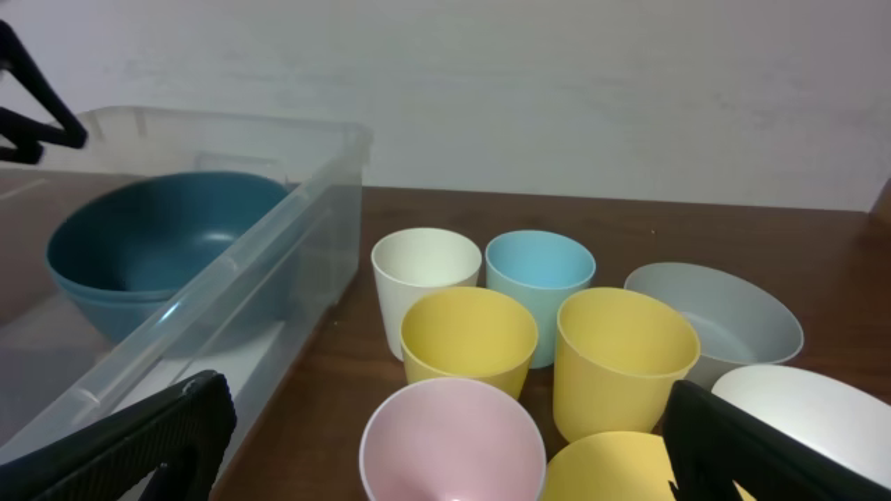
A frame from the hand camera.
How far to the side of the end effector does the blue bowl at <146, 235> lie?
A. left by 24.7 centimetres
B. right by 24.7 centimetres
A
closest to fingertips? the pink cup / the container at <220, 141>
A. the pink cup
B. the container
A
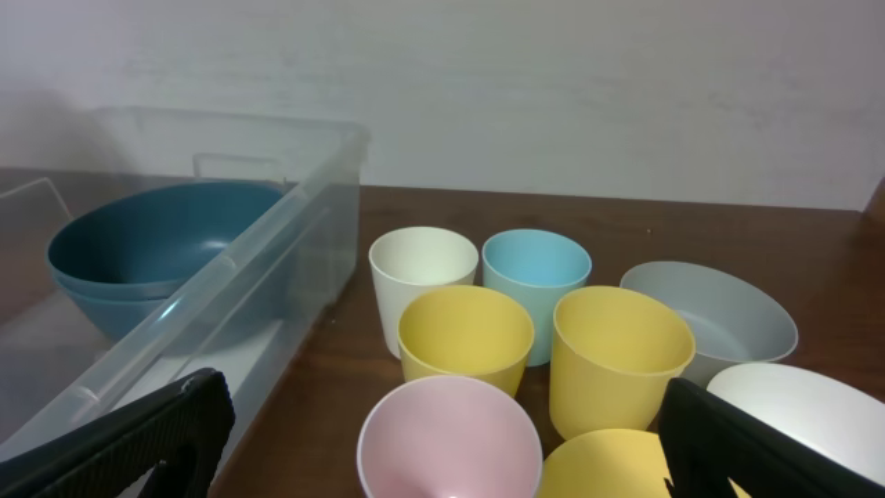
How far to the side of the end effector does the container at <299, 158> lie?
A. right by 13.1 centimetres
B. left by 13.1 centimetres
B
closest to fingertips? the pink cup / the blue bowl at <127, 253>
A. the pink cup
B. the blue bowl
A
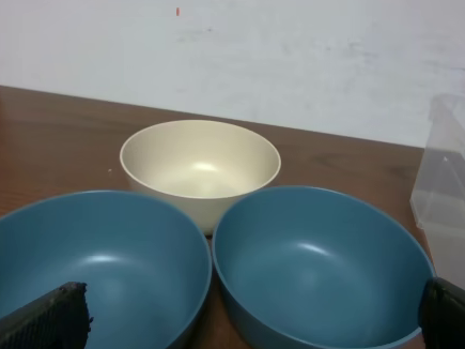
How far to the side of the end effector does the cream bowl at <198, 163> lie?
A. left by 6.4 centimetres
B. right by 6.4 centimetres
A
